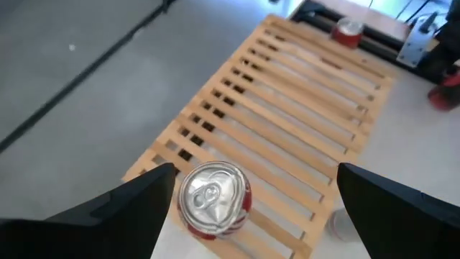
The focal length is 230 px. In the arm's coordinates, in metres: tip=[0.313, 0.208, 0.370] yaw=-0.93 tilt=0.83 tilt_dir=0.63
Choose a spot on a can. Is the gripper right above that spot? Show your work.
Can: pixel (214, 195)
Spot straight below the gripper: (245, 203)
Gap right in the image ≈ -0.023 m
Gap up in the image ≈ 0.005 m
Image right, in the arm's axes = (cos(yaw), sin(yaw)) = (cos(-0.93), sin(-0.93)) = (0.598, -0.802)
Image up, in the arm's axes = (-sin(yaw), cos(yaw)) = (0.802, 0.598)
Move = gap right × image right + gap up × image up = -0.023 × (0.598, -0.802) + 0.005 × (0.802, 0.598) = (-0.010, 0.021) m
Target = tip + move = (0.313, 0.208) + (-0.010, 0.021) = (0.303, 0.229) m
Distance to move = √((-0.010)² + 0.021²) = 0.023 m
Lined up (within 0.02 m)? 0.023 ≥ 0.02, so no
